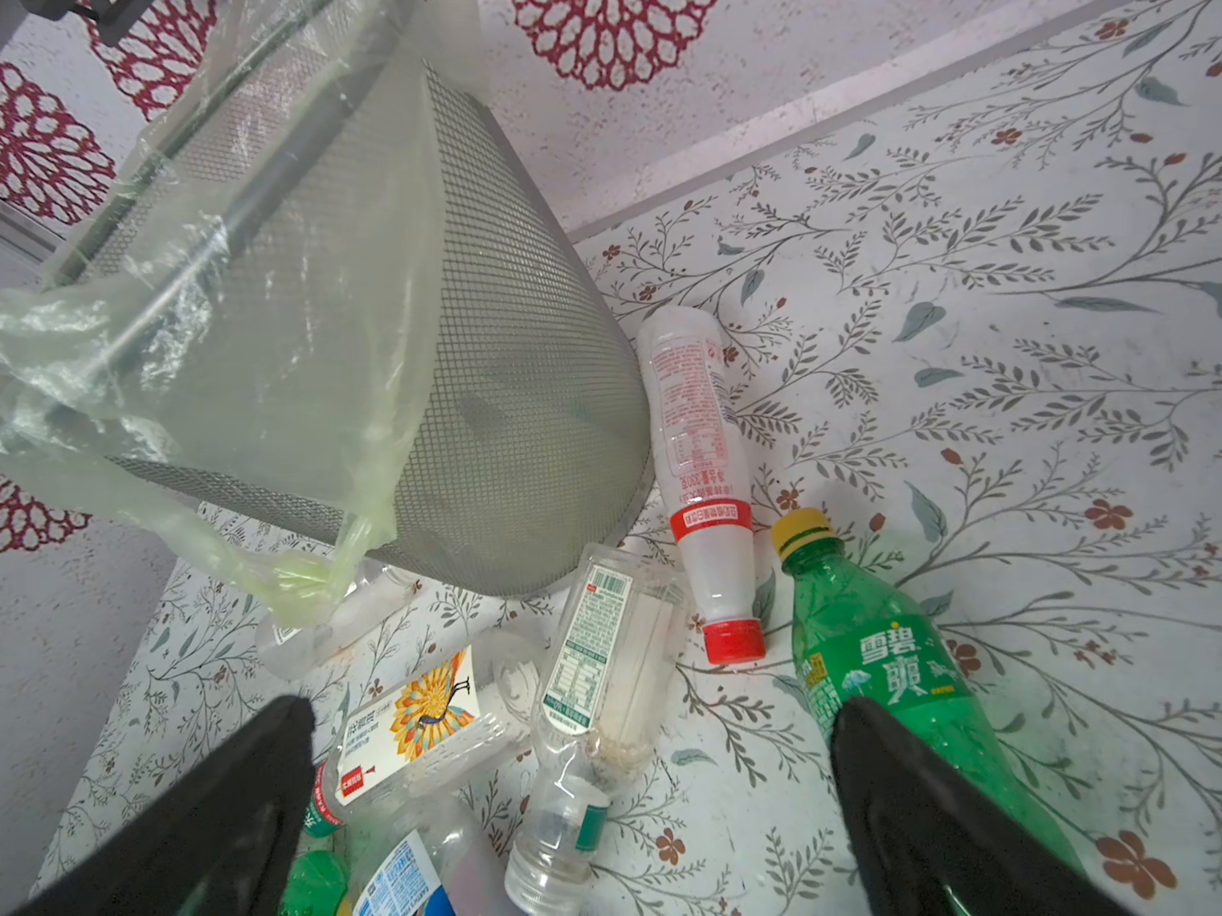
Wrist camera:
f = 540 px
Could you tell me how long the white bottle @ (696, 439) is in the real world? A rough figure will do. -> 201 millimetres
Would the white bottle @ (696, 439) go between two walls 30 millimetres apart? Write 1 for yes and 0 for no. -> 0
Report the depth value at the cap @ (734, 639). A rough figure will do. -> 274 millimetres
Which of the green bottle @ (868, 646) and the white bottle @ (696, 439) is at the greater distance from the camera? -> the white bottle
